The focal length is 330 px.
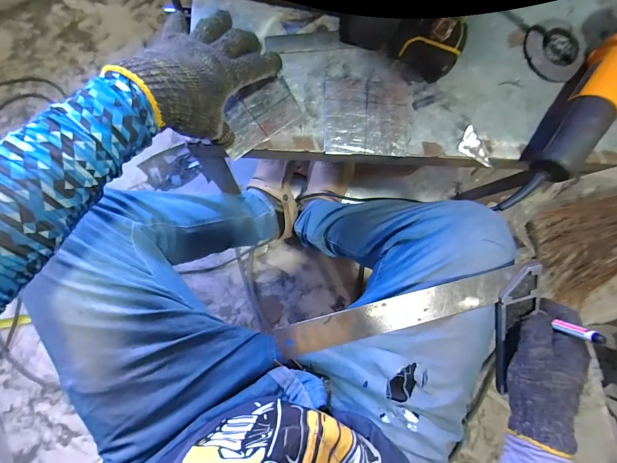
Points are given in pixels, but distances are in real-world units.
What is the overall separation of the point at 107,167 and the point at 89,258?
149 mm

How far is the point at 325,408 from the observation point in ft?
1.208

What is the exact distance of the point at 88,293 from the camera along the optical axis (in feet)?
1.157

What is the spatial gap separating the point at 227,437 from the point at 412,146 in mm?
390

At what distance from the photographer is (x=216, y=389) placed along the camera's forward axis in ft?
1.232

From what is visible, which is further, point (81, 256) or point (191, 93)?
point (81, 256)

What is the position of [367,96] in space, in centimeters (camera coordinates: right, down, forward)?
(7.8, -18.0, 43.3)

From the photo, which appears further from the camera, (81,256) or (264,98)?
(264,98)

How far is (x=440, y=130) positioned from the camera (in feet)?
1.441

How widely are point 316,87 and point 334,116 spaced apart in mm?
46

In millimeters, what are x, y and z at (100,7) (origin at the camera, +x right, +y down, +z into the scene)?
(-579, -624, 907)

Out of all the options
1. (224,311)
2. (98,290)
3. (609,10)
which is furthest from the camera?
(224,311)

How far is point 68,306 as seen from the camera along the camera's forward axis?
0.346 metres

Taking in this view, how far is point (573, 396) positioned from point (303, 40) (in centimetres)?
51.3

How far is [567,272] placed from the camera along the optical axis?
98.9 cm

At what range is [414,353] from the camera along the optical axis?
37.3cm

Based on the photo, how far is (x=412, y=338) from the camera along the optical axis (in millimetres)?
374

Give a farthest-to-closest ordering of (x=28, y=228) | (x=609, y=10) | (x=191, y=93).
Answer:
(x=609, y=10) > (x=191, y=93) > (x=28, y=228)

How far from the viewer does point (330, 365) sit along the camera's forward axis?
0.379m

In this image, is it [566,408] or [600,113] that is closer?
[566,408]

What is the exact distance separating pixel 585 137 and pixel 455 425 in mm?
385

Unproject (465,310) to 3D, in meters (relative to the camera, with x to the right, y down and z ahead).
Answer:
(0.178, 0.090, 0.367)

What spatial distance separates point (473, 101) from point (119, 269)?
1.655 feet
